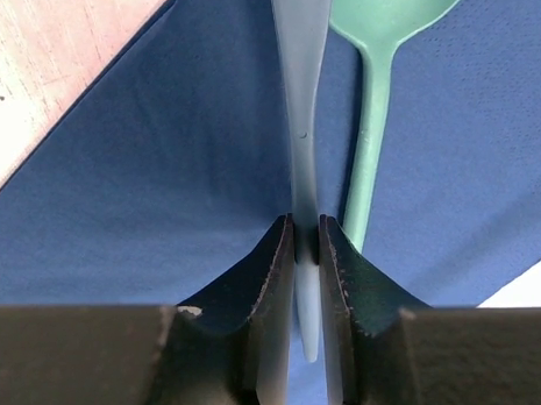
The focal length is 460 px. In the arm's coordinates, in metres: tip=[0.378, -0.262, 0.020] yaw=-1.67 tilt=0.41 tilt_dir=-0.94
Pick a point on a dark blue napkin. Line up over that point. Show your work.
Dark blue napkin: pixel (157, 182)
Spot straight below the gripper: (306, 223)
Offset right in the picture ≈ -0.042 m
Offset up in the picture ≈ 0.022 m
Picture right, in the arm's axes = (cos(yaw), sin(yaw)) = (cos(-1.67), sin(-1.67)) = (-0.099, -0.995)
Picture up, in the arm's axes = (-sin(yaw), cos(yaw)) = (0.995, -0.099)
Move = offset right × picture right + offset up × picture up = -0.042 × (-0.099, -0.995) + 0.022 × (0.995, -0.099) = (0.026, 0.040) m
New position = tip + move = (0.378, -0.262) + (0.026, 0.040) = (0.404, -0.222) m
Length of the move = √(0.026² + 0.040²) = 0.048 m
Already lined up (within 0.02 m)? 0.048 ≥ 0.02, so no
